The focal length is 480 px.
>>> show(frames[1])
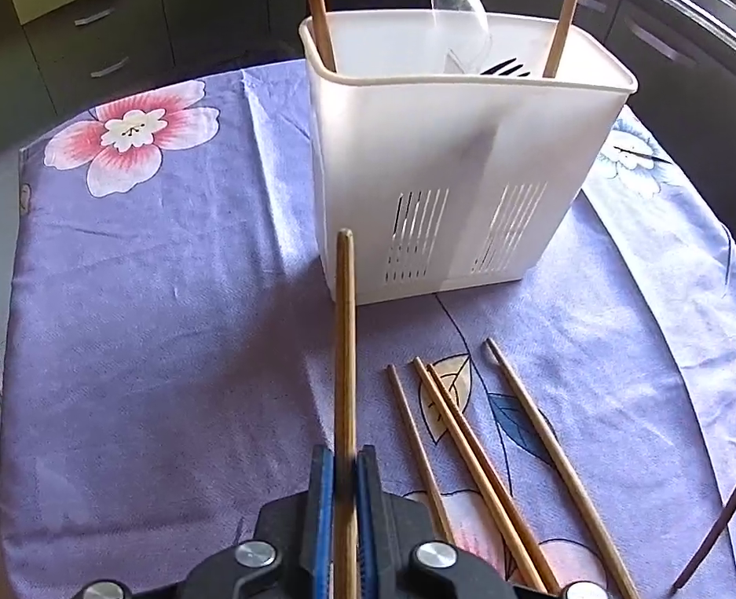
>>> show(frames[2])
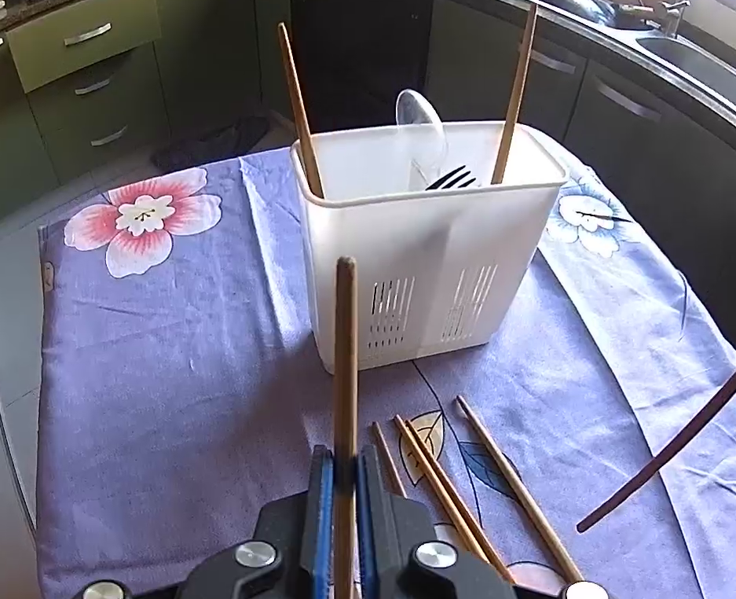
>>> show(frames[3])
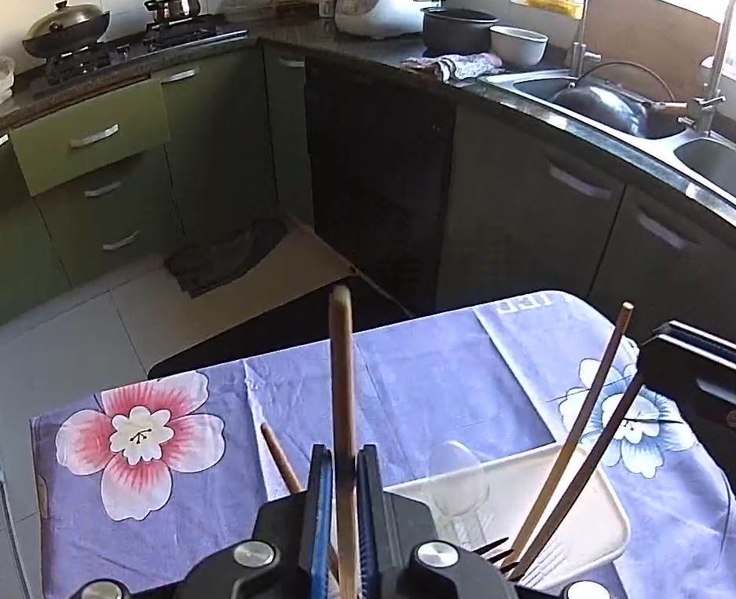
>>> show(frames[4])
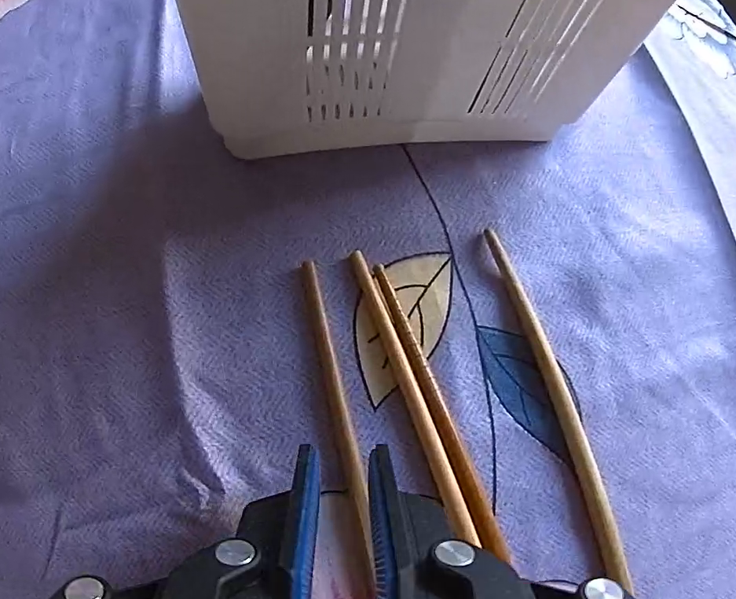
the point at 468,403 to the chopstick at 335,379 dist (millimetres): 43
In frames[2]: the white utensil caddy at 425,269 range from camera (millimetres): 269
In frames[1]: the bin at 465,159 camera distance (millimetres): 200
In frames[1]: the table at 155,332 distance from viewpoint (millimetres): 272
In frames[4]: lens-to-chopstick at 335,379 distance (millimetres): 143
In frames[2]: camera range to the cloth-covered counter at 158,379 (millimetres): 329
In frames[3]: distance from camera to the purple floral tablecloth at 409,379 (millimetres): 448
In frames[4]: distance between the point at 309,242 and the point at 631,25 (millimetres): 125
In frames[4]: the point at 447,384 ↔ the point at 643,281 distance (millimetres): 94
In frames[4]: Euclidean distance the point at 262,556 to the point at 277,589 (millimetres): 7
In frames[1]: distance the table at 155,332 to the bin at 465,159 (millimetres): 201
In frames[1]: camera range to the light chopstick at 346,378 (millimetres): 131
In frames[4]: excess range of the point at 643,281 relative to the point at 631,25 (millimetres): 60
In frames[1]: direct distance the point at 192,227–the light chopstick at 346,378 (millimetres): 232
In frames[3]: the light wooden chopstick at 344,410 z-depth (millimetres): 122
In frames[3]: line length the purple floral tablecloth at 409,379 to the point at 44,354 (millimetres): 1514
